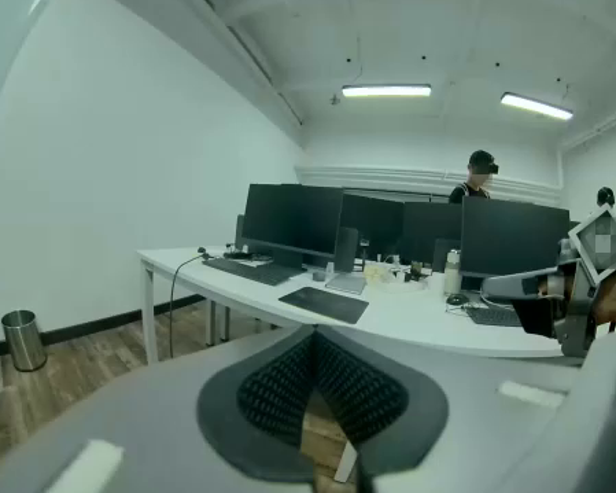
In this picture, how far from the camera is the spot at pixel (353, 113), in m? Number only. 3.657
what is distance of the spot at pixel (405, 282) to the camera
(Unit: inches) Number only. 36.5
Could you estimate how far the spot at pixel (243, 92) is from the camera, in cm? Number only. 232.2
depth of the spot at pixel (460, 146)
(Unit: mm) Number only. 2892
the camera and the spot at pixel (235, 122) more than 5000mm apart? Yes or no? No
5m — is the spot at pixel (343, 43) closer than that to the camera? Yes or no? Yes
